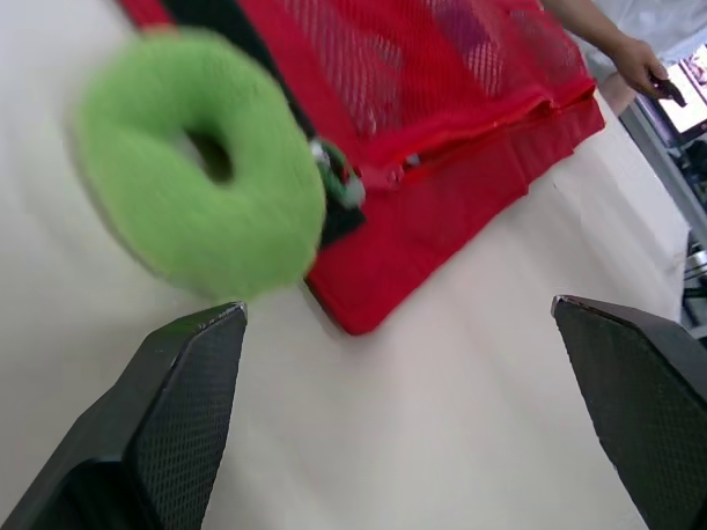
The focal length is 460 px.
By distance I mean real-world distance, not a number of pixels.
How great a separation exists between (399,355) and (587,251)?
21.4cm

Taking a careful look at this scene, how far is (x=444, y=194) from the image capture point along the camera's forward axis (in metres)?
0.197

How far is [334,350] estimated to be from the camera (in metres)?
0.126

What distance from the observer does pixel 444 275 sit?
7.07 inches

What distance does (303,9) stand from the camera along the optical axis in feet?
0.567

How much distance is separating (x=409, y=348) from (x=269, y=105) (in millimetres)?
84

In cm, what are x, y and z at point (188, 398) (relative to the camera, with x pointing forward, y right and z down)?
(6.8, -2.5, 2.0)

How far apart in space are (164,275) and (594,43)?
100.0 cm

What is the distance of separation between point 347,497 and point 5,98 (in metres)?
0.114

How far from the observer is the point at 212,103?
11.3 cm

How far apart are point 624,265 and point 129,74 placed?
350 millimetres

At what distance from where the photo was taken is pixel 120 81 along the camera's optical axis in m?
0.099

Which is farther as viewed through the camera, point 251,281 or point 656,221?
point 656,221

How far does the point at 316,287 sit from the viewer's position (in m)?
0.130

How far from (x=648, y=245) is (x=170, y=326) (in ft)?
1.478

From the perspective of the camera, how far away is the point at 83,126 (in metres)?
0.099

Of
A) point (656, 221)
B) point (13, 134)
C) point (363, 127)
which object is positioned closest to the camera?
point (13, 134)

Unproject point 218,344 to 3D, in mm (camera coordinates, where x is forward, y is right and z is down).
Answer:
(84, -25, 15)

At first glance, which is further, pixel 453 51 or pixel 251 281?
pixel 453 51

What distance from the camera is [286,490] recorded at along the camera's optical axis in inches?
3.90

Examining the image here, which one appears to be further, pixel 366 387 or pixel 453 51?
pixel 453 51

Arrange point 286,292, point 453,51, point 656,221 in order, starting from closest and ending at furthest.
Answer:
1. point 286,292
2. point 453,51
3. point 656,221

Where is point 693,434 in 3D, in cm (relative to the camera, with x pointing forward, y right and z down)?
(5.9, 4.6, 2.3)
